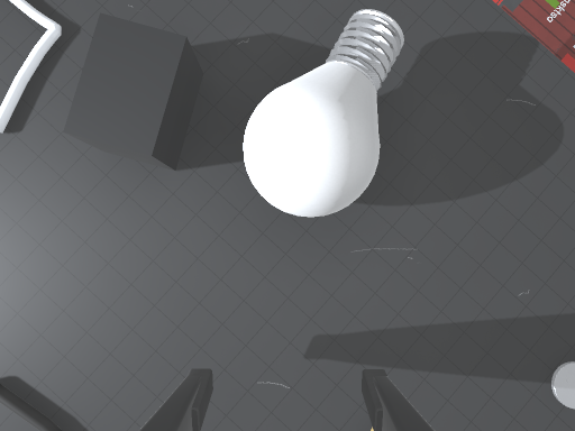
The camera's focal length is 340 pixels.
Which has more distance from the camera: the bulb at pixel (325, 124) or the surface at (236, 72)?
[A] the surface at (236, 72)
[B] the bulb at pixel (325, 124)
A
depth from camera for the surface at (224, 80)
[A] 17 cm
[B] 12 cm
[C] 37 cm
[D] 25 cm
A
How long would a straight line from the bulb at pixel (325, 124) to the surface at (224, 80) be?
[A] 5 cm
[B] 13 cm
[C] 8 cm
C
What's the z-distance of the surface at (334, 266) from the camera?
[A] 8 cm
[B] 17 cm
B
Guess how far the surface at (10, 180) is from the lens.
[A] 17 cm
[B] 24 cm
[C] 35 cm
[D] 50 cm
A
If you measured straight from the surface at (334, 266) to the surface at (554, 317) with a ruler, what would you get?
[A] 19 cm
[B] 11 cm
B
If I'm looking through this camera, how far away is the surface at (311, 348)?
[A] 17 cm
[B] 25 cm
[C] 7 cm
[D] 11 cm
A
